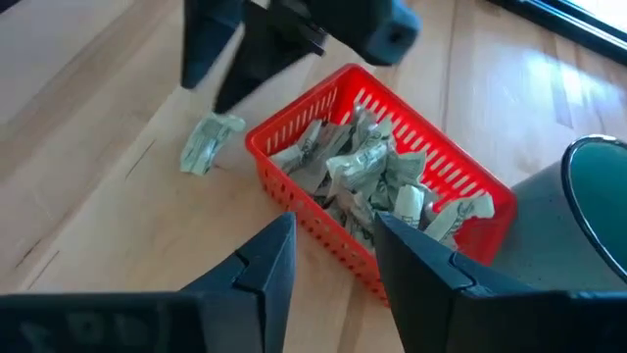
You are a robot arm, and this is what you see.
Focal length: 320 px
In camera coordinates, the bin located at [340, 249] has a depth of 191 millimeters.
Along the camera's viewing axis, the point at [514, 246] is 201 millimeters out.
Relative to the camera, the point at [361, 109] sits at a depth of 237 millimeters.
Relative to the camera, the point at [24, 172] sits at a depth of 190 millimeters.
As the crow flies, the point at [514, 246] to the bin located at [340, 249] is 112 millimeters.
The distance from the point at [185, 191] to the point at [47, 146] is 90 millimeters.
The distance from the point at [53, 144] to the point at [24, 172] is 23 millimeters.
